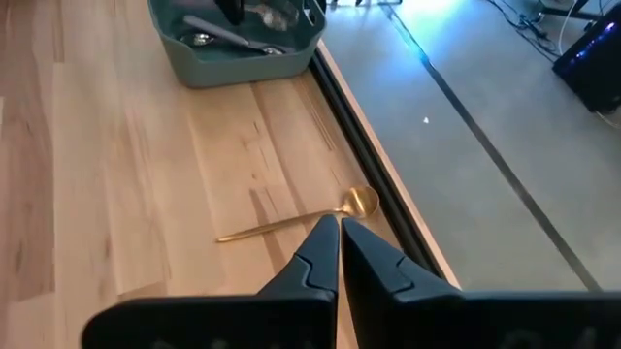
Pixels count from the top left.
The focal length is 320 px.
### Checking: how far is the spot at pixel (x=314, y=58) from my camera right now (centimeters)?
45.8

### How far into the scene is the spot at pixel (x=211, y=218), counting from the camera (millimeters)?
321

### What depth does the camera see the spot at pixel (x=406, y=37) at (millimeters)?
2131

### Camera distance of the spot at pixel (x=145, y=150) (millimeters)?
343

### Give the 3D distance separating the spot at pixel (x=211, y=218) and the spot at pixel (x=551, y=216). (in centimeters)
184.6

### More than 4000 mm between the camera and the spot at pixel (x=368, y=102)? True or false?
false

